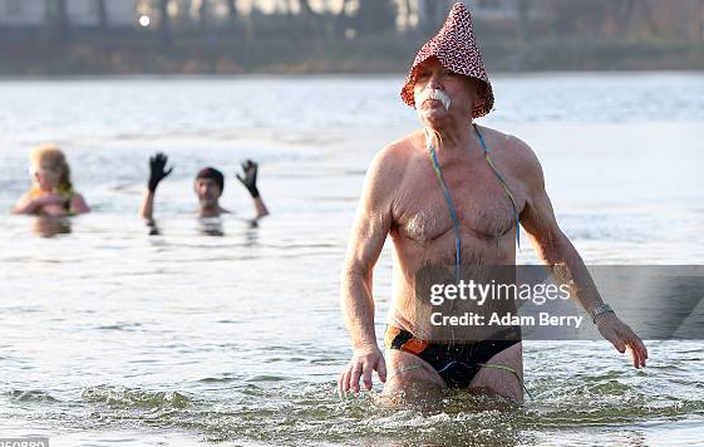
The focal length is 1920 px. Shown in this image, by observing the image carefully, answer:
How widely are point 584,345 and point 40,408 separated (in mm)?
3139

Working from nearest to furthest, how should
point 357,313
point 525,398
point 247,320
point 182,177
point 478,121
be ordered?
point 357,313, point 525,398, point 247,320, point 182,177, point 478,121

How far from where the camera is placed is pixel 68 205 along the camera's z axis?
1759cm

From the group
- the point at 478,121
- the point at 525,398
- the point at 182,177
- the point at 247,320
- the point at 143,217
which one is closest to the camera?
the point at 525,398

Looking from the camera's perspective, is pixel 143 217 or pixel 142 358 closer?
pixel 142 358

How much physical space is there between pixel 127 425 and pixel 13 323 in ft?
10.3

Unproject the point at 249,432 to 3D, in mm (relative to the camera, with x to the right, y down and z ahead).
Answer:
(-424, 860, 7887)

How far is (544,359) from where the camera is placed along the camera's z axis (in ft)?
32.0

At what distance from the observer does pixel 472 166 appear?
23.4 feet

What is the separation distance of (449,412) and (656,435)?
913 mm

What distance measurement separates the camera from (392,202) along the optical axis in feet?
23.1

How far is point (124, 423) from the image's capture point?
8.05 meters

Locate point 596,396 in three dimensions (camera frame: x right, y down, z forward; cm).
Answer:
(111, 78, 870)

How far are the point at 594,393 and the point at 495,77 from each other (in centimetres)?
7153

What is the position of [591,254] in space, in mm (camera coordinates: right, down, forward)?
(1780, 228, 14232)

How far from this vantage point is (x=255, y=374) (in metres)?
9.40

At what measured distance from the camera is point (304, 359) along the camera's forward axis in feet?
32.2

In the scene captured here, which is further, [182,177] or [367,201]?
[182,177]

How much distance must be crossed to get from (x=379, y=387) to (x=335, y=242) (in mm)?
6547

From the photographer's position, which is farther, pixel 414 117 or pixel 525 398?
pixel 414 117

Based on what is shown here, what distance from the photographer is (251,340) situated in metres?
10.4

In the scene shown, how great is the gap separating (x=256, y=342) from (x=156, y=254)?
14.9ft

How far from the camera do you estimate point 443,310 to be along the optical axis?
713 centimetres
